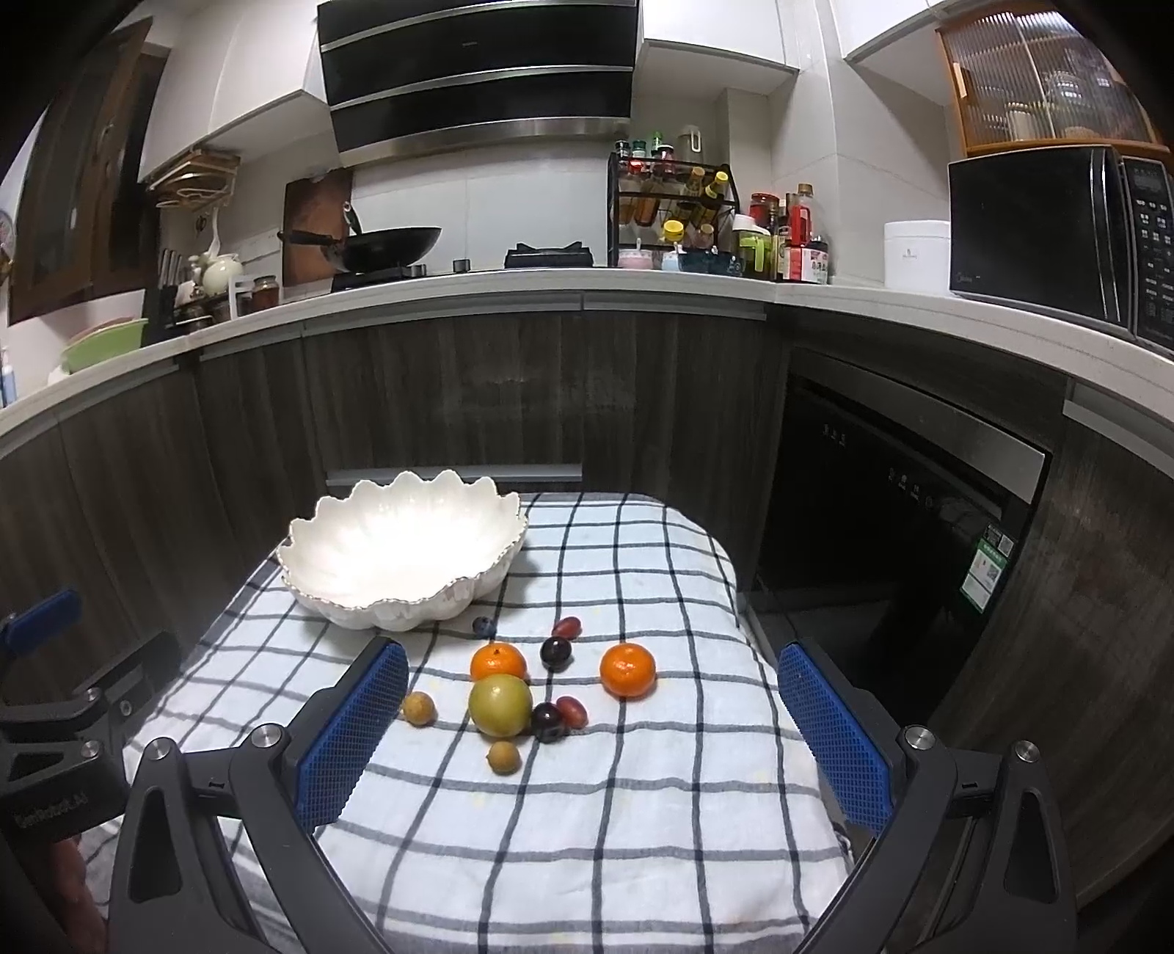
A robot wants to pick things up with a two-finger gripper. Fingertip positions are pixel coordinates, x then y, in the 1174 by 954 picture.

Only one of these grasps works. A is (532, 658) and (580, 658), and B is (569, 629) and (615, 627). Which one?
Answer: A

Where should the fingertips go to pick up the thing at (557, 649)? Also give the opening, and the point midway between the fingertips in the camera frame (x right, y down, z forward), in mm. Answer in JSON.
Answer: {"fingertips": [[529, 659], [583, 654]], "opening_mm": 47, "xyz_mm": [-31, 129, 371]}

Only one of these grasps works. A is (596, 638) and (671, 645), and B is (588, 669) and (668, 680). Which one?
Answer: B

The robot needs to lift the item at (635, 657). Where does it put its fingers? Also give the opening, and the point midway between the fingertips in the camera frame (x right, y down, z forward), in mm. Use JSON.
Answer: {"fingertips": [[586, 677], [666, 678]], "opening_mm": 64, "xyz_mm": [26, 137, 343]}

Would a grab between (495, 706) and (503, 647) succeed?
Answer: No

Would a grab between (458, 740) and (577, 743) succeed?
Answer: No

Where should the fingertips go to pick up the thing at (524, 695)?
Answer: [[462, 722], [577, 721]]

